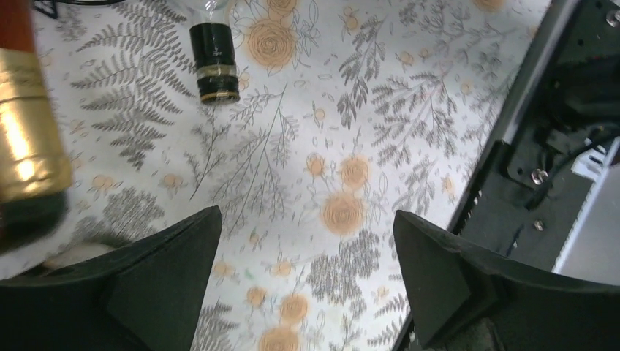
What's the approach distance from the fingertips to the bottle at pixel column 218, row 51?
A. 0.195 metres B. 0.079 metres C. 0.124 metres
C.
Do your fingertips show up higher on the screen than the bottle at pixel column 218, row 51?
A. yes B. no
B.
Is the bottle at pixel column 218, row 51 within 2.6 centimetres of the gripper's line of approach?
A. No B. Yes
A.
